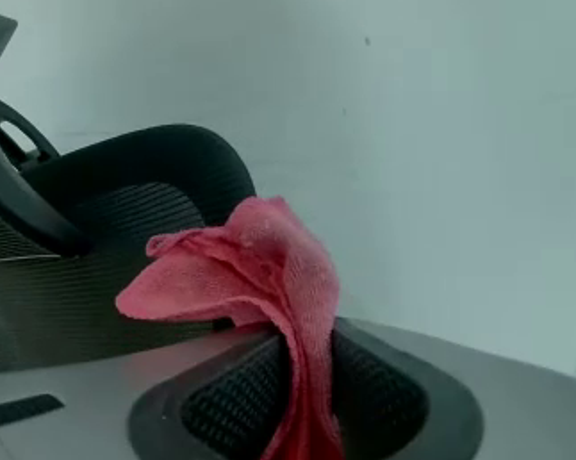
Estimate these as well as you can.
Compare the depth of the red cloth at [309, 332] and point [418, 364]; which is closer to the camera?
point [418, 364]

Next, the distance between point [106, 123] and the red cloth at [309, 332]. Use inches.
10.8

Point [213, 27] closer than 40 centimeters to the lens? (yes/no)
yes

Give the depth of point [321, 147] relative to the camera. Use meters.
0.233

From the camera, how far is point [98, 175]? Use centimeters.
18.3

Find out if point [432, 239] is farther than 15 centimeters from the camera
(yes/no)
yes

